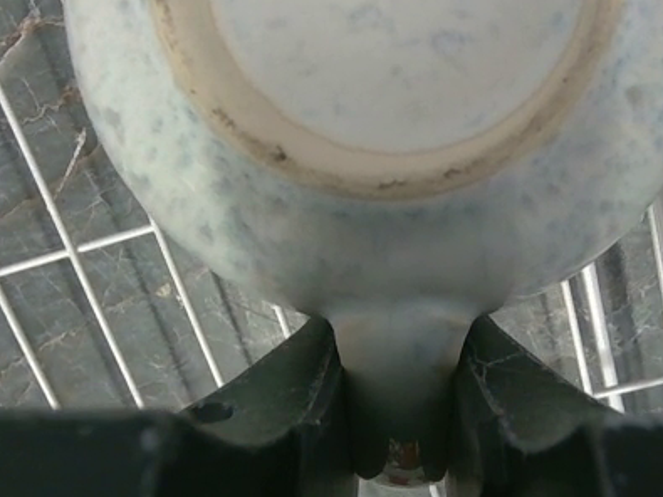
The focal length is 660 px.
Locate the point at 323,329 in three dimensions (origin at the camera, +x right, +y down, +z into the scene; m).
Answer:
(-0.001, 0.013, 0.110)

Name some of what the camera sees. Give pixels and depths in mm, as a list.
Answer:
- cream speckled cup (393, 19): 77 mm

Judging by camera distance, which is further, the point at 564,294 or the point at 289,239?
the point at 564,294

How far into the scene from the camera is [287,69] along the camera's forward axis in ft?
0.262

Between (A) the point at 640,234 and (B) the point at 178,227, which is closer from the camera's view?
(B) the point at 178,227

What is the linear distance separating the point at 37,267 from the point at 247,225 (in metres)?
0.189

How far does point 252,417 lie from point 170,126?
0.120 feet

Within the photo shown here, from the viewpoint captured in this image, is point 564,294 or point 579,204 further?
point 564,294

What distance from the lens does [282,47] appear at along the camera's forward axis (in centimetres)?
8.0

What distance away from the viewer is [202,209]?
88mm

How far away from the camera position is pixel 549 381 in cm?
8.6

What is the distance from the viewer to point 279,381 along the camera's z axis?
0.091 metres

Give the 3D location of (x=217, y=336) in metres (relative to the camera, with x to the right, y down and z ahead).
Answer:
(-0.041, 0.032, 0.249)

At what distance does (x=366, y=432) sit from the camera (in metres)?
0.105

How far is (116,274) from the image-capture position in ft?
0.808

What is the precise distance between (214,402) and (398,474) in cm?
4.1

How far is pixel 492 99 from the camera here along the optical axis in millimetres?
77

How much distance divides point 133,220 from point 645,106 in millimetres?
193
